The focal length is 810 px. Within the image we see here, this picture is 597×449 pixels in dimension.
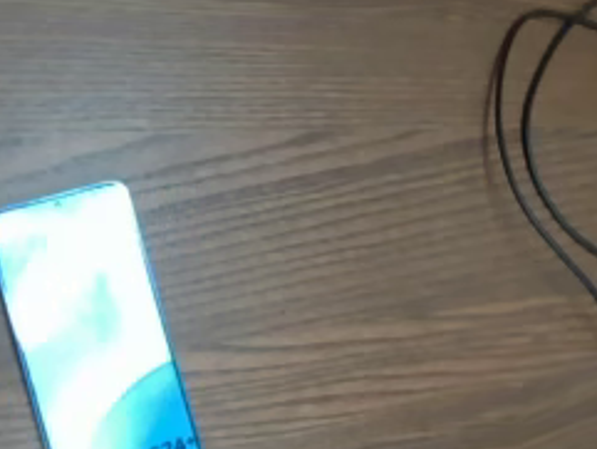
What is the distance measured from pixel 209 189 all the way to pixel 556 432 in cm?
29.1

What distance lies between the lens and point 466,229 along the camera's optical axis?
1.788 feet

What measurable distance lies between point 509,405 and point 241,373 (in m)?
0.192

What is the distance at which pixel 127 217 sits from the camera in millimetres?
434

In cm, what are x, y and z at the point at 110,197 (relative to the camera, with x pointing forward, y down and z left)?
(43.1, -1.5, 10.1)

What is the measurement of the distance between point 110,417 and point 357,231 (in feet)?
0.607

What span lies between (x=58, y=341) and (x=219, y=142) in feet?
0.470

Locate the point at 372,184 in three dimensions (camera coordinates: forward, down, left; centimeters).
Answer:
(51.5, -2.6, -4.7)

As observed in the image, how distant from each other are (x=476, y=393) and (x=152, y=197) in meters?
0.247

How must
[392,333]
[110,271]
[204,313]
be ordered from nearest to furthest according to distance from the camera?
1. [110,271]
2. [204,313]
3. [392,333]

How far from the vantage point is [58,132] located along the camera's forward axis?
431 mm

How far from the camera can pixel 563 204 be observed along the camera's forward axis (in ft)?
1.919

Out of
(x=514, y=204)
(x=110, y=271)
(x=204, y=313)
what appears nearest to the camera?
(x=110, y=271)

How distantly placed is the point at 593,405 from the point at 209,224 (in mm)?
307

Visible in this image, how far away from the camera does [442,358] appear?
20.63 inches

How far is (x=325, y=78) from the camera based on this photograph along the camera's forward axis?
509 millimetres

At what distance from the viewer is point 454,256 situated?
537mm

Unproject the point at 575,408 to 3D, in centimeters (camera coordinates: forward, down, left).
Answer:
(56.8, 12.5, -19.1)

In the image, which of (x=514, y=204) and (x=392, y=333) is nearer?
(x=392, y=333)

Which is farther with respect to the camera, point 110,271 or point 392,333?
point 392,333

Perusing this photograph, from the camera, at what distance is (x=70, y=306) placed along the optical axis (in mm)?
417

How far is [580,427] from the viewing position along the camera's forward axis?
0.568m
